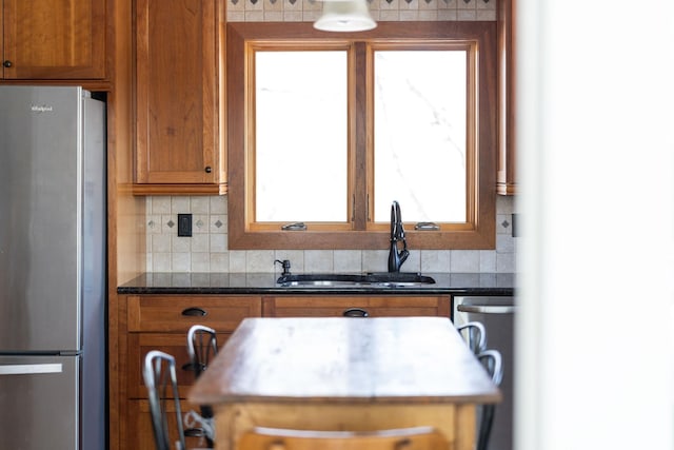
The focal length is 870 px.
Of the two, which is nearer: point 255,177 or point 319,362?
point 319,362

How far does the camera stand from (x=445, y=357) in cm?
230

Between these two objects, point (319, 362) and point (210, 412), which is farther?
point (210, 412)

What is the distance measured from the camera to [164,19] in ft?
12.9

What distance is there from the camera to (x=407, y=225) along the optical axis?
4.30 metres

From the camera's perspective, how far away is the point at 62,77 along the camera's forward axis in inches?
144

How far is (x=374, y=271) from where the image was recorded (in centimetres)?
425

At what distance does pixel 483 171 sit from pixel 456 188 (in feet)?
0.58

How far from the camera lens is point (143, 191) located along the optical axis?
396 cm

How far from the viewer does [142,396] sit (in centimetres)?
371

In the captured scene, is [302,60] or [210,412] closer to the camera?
[210,412]

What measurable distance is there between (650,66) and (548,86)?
0.05 m

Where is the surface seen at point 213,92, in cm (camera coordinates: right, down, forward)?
(-56, -60, 396)

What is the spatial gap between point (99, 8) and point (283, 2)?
925 mm

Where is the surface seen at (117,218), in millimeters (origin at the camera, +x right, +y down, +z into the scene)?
(-934, -27, 3709)

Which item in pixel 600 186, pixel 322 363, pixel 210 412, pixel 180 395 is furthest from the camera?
pixel 180 395

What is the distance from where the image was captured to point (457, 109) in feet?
14.1

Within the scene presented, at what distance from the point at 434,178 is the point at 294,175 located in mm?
699

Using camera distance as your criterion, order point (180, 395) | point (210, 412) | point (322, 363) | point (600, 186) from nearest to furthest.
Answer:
point (600, 186), point (322, 363), point (210, 412), point (180, 395)

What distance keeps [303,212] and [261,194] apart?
9.0 inches

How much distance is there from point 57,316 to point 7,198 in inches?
19.7

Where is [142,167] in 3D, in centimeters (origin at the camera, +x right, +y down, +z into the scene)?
(-88, -26, 395)

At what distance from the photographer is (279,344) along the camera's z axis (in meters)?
2.49
